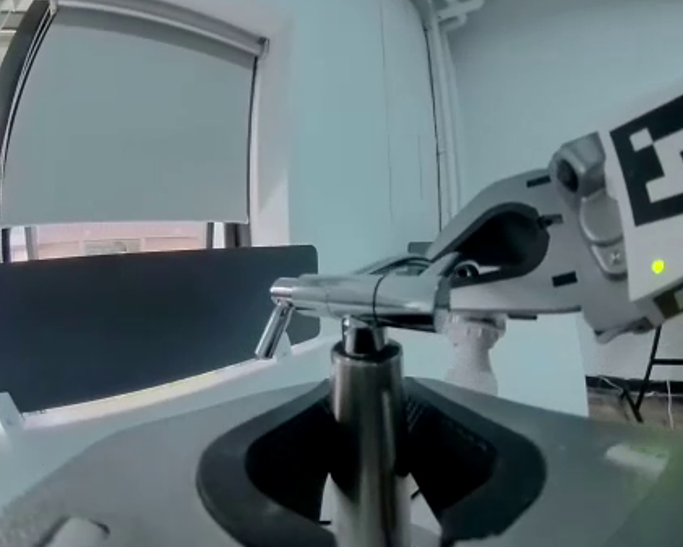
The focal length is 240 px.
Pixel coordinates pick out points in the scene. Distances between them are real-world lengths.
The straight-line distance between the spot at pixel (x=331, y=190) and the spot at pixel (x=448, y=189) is 0.93 m.
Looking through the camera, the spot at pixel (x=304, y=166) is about 0.68 m away.
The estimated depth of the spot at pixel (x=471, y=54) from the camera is 1.29 m.
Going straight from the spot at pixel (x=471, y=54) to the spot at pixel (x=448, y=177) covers 1.11 m.
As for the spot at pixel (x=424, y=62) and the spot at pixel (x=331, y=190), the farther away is the spot at pixel (x=424, y=62).
